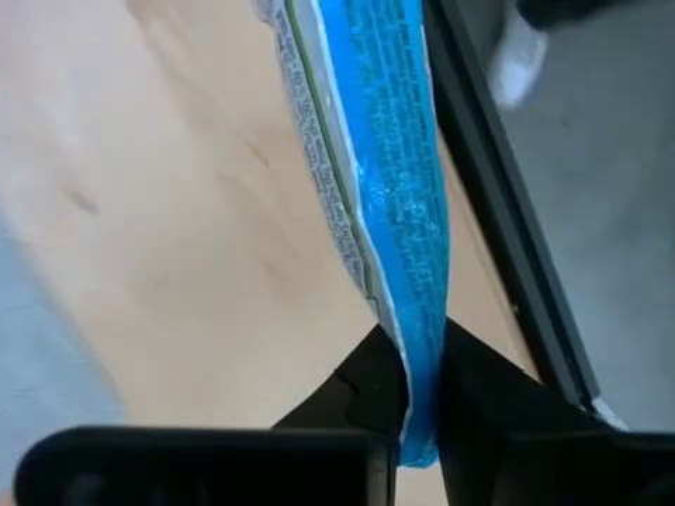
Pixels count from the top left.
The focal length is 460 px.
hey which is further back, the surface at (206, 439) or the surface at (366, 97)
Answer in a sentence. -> When the surface at (206, 439) and the surface at (366, 97) are compared by camera distance, the farther is the surface at (366, 97).
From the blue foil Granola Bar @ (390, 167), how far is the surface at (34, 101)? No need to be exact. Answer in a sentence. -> distance from the blue foil Granola Bar @ (390, 167) to the surface at (34, 101) is roughly 0.19 m
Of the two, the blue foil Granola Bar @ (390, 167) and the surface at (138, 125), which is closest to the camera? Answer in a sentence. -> Of the blue foil Granola Bar @ (390, 167) and the surface at (138, 125), the shallower in depth is the blue foil Granola Bar @ (390, 167).
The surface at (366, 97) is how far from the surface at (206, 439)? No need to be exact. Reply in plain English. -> Straight-line distance, the surface at (206, 439) to the surface at (366, 97): 0.05 m.
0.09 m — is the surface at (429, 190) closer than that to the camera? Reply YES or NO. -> YES
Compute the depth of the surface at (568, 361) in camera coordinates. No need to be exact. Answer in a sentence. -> The distance between the lens and the surface at (568, 361) is 0.26 m.
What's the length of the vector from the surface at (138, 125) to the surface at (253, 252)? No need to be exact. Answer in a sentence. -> The actual distance between the surface at (138, 125) and the surface at (253, 252) is close to 0.08 m.
